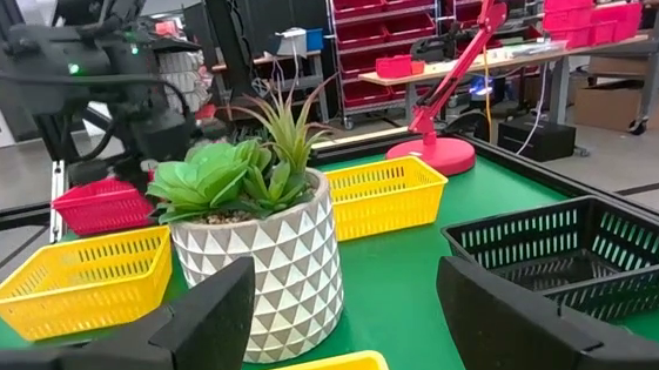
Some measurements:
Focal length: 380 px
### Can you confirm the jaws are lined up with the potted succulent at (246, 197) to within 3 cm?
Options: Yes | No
No

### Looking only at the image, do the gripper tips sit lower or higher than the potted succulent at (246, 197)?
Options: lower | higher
lower

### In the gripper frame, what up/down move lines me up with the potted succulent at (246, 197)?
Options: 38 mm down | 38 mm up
38 mm down

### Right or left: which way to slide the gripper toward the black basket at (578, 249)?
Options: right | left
right

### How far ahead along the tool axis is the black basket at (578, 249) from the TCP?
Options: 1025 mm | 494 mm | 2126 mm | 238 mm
238 mm

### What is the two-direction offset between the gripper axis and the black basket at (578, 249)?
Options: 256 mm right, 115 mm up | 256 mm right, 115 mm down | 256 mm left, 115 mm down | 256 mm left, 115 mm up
256 mm right, 115 mm down

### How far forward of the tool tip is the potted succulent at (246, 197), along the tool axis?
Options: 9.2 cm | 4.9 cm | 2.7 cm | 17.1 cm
17.1 cm

